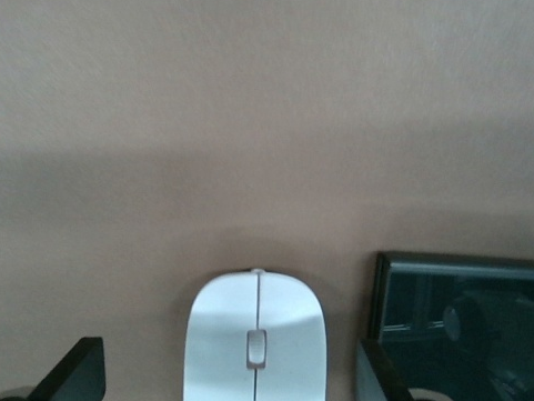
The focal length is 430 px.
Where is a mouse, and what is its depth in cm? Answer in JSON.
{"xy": [255, 338], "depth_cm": 16.5}
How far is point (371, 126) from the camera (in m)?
0.171
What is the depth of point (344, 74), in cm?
16.7
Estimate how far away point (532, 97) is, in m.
0.168
